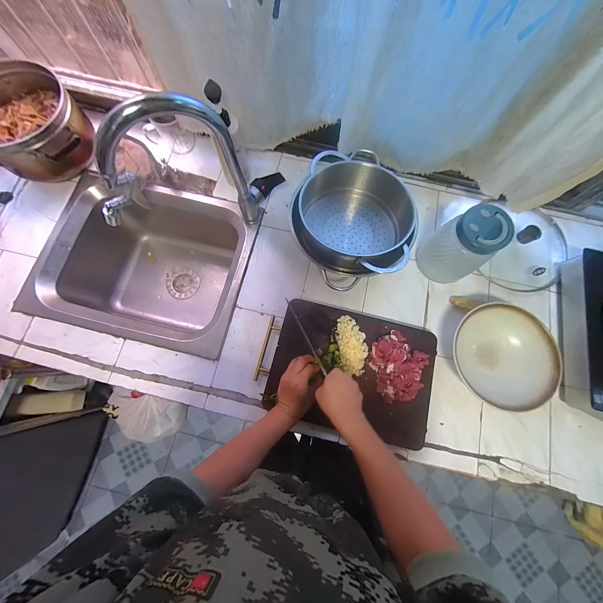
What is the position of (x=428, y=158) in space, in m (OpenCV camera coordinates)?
(0.306, -0.345, 0.609)

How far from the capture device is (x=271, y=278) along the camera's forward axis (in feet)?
2.057

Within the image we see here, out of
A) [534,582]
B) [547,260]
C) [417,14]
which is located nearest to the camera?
[417,14]

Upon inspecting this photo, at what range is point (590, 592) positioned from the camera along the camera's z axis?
3.453 ft

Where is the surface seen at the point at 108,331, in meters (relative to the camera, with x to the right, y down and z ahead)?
(-0.446, 0.070, 0.587)

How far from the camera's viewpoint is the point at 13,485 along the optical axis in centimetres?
75.9

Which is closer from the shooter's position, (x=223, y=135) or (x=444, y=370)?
(x=223, y=135)

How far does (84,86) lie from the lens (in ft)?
2.246

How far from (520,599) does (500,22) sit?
1.839m

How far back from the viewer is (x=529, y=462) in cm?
53.5

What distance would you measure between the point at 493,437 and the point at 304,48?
0.863 m

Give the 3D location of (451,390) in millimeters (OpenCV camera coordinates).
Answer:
(332, 197, 562)

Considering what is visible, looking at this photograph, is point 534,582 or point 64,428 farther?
point 534,582

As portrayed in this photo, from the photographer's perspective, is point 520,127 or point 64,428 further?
point 64,428

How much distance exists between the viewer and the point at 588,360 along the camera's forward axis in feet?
1.709

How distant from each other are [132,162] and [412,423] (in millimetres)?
913

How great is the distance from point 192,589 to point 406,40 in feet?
2.354

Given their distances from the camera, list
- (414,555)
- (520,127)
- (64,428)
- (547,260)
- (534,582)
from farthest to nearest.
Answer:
(534,582)
(64,428)
(547,260)
(520,127)
(414,555)

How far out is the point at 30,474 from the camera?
79.7 cm

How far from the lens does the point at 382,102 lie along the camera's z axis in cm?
50.8

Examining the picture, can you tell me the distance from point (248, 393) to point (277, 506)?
0.301 metres

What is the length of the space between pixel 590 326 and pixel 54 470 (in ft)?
5.255

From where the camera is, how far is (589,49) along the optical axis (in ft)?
1.265
